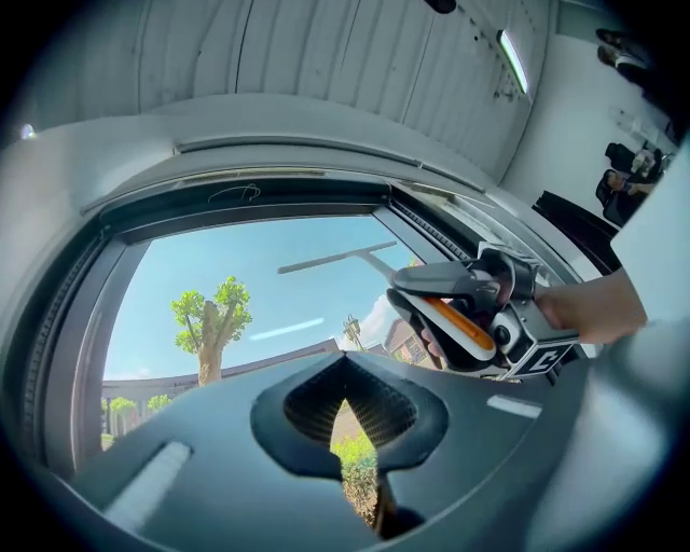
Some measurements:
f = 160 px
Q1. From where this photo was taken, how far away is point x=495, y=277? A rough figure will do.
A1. 13 cm

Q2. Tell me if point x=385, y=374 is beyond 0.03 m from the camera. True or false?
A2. True

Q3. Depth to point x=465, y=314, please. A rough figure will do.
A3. 14 cm

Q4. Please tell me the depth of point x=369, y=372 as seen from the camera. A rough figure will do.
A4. 8 cm

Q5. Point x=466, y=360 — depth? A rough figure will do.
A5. 11 cm

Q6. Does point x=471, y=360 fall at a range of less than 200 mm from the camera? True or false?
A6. True

